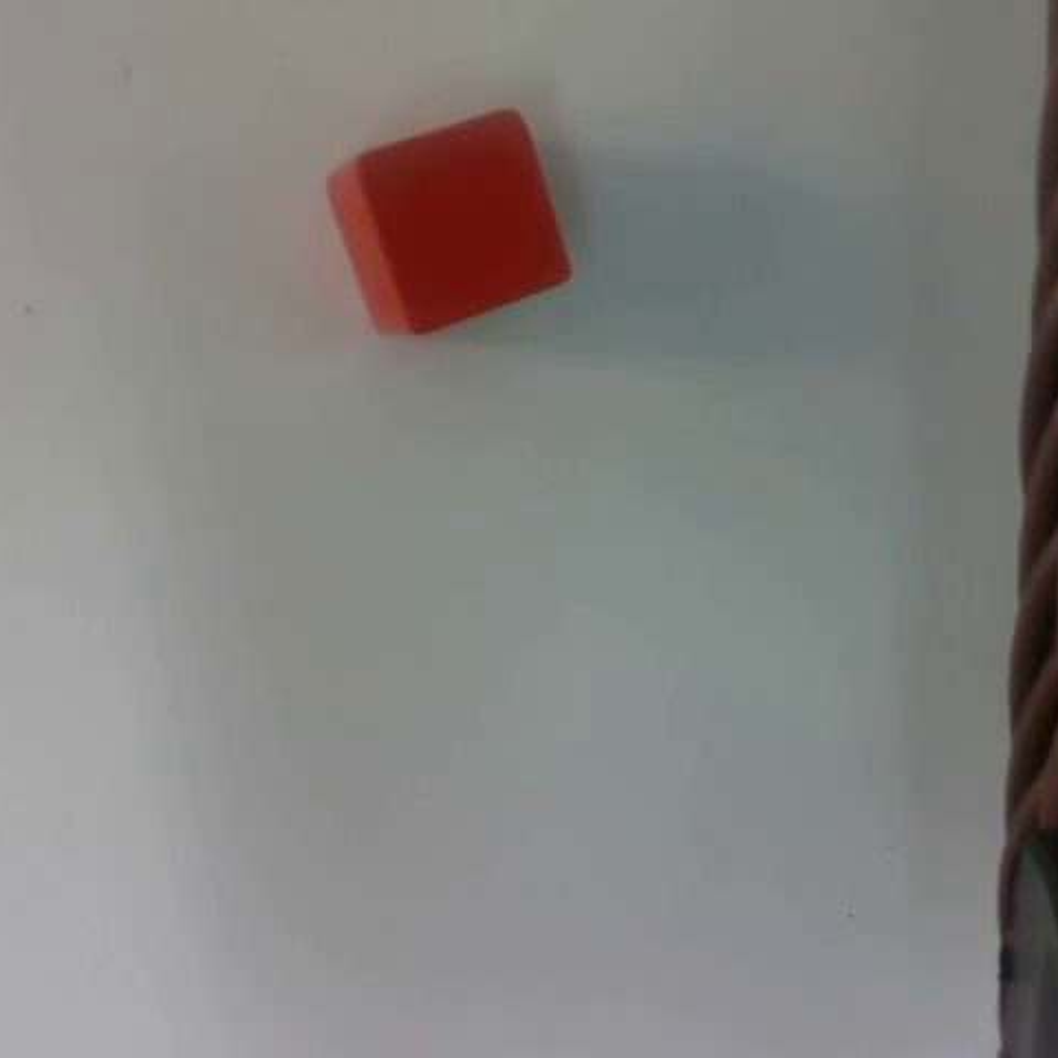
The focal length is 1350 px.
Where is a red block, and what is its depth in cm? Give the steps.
Location: (452, 221)
Opposite edges: (351, 257), (548, 191)
Span in the image = √((548 − 351)² + (257 − 191)²) = 208 px
Real span ≈ 3.6 cm
Distance = focal length × real span / span in the image = 1350 × 3.6 / 208 = 23.4 cm
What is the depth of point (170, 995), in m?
0.248
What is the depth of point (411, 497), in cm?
25.2
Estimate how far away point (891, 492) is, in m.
0.292
